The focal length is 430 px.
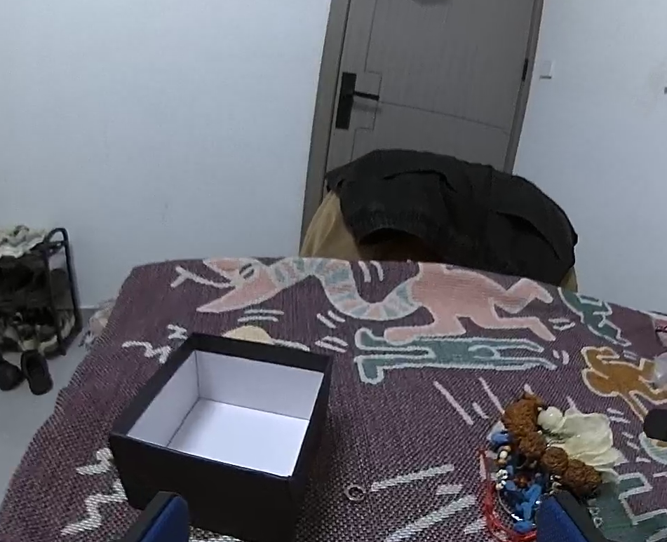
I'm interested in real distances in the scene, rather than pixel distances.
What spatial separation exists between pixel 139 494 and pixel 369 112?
1.665m

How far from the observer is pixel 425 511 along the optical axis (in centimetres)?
23.1

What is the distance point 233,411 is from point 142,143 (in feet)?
5.144

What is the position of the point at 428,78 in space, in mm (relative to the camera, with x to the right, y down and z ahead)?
(366, -814, 1633)

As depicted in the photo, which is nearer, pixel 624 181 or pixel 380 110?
pixel 624 181

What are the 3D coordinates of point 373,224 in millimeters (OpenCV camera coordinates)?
(63, -77, 697)

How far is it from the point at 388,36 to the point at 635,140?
0.986m

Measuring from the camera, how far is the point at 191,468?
0.186 meters

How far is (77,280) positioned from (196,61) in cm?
105.8

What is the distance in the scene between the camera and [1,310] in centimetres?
147.0

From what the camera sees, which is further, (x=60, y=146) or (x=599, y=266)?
(x=60, y=146)

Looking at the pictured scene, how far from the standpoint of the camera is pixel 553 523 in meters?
0.089

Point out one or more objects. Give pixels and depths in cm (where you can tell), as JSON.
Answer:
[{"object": "black jacket", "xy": [456, 213], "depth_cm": 76.2}, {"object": "shoe rack", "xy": [7, 290], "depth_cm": 143.2}, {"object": "small metal ring", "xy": [355, 491]}, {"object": "open black box", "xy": [231, 430], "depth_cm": 27.9}]

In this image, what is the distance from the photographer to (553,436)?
0.277 m

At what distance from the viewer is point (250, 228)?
1.779 metres

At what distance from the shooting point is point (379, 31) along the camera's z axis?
1.533 m

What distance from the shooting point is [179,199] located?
66.04 inches

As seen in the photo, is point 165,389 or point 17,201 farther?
point 17,201
